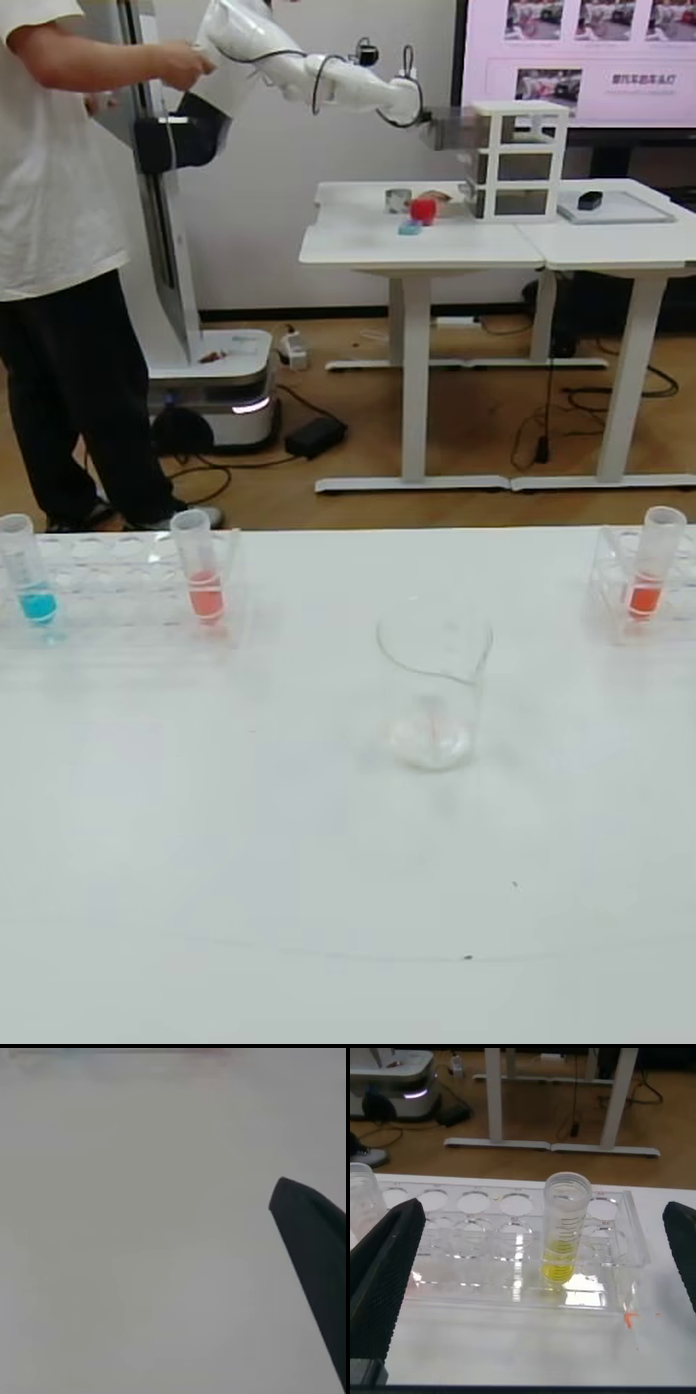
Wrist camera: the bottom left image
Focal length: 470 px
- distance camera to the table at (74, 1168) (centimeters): 35.0
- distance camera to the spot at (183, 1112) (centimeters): 43.0
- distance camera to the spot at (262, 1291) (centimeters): 29.9
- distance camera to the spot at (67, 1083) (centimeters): 43.8
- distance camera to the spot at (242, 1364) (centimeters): 26.2
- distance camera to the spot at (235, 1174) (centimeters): 37.6
